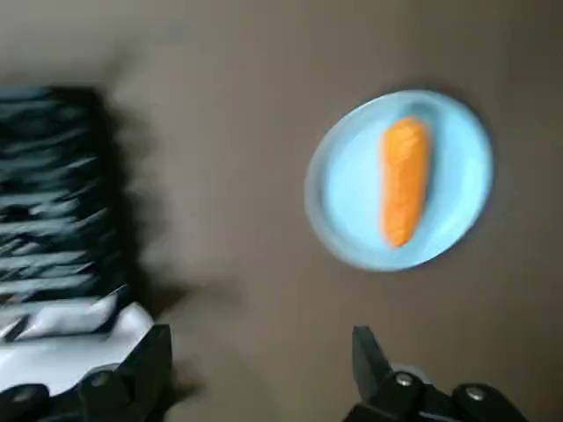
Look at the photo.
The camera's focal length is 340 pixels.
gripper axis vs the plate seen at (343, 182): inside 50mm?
No
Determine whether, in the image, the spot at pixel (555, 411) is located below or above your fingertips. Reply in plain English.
The spot at pixel (555, 411) appears below the fingertips in the image.
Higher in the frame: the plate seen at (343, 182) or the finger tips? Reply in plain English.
In the frame, the plate seen at (343, 182) appears higher than the finger tips.
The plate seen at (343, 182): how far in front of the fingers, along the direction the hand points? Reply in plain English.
209mm from the fingertips.
